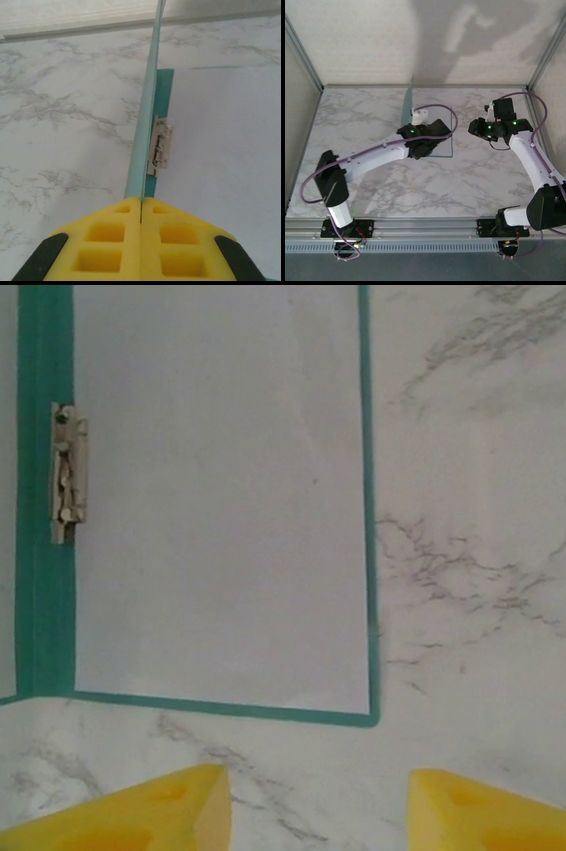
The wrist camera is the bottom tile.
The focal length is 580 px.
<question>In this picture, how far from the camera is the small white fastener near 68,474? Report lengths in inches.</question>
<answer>15.1 inches</answer>
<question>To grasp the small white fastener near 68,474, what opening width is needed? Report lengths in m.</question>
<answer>0.024 meters</answer>
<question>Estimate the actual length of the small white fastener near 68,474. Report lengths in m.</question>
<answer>0.092 meters</answer>
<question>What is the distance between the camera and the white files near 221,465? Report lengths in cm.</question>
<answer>32.7 centimeters</answer>
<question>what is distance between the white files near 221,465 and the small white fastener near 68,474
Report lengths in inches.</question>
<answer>4.9 inches</answer>
